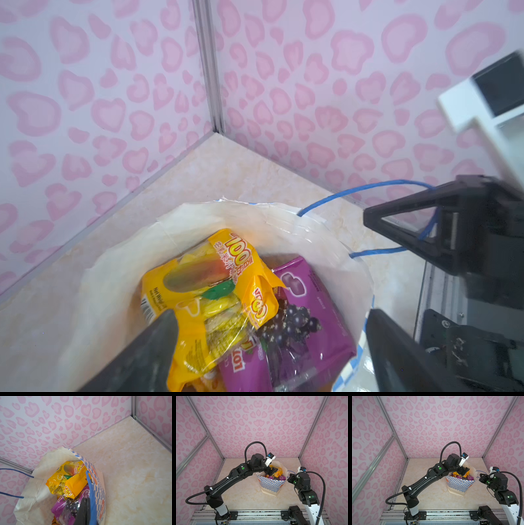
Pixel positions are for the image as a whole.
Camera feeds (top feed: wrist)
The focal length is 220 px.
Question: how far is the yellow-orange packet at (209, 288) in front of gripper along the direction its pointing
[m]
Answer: about 0.136 m

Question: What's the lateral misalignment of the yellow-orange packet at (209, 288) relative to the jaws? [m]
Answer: left by 0.073 m

